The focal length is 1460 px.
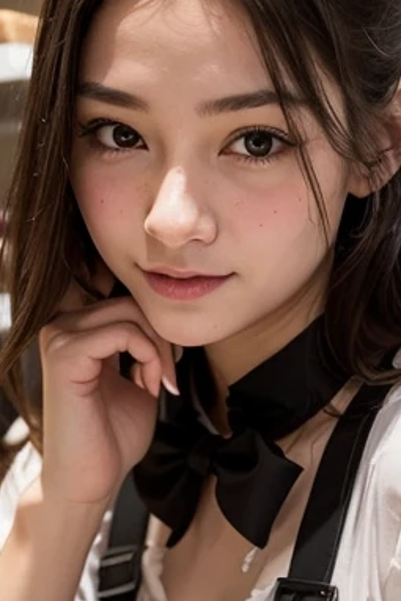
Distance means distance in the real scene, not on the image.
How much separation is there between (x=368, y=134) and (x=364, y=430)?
0.26 m

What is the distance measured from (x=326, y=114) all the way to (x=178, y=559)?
499mm

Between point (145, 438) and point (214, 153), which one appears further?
point (145, 438)

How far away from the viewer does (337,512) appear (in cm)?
126

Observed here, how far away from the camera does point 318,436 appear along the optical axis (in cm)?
136

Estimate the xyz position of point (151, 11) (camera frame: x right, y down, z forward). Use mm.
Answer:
(-39, -232, 1185)

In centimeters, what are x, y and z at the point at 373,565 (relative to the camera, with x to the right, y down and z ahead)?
(14, 22, 121)

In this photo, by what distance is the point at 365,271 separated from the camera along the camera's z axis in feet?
4.38

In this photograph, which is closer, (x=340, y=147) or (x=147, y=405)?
(x=340, y=147)

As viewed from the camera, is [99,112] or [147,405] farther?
[147,405]

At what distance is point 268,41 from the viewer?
1156 mm

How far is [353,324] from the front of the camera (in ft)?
4.38

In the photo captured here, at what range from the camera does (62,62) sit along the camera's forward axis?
4.04 feet

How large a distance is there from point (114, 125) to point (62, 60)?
2.7 inches

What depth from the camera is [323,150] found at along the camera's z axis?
47.3 inches

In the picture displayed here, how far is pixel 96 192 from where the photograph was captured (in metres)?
1.23

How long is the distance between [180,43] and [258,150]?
104mm

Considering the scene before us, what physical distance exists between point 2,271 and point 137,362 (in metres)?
0.20

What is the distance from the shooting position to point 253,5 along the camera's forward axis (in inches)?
45.5

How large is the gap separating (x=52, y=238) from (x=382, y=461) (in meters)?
0.36

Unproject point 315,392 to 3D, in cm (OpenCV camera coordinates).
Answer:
(11, 9, 135)
